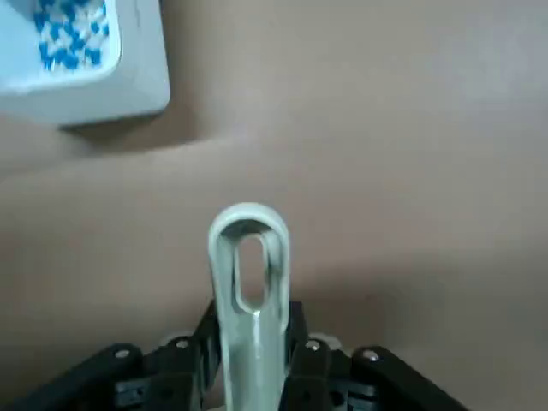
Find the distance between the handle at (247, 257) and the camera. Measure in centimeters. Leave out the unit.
35.1

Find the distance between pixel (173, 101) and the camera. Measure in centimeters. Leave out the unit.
34.6

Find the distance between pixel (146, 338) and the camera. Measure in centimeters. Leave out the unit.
36.0

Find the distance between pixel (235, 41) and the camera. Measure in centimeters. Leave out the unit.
34.0

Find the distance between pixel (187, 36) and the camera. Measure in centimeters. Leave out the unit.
34.2

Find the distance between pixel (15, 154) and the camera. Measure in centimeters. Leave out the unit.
35.4

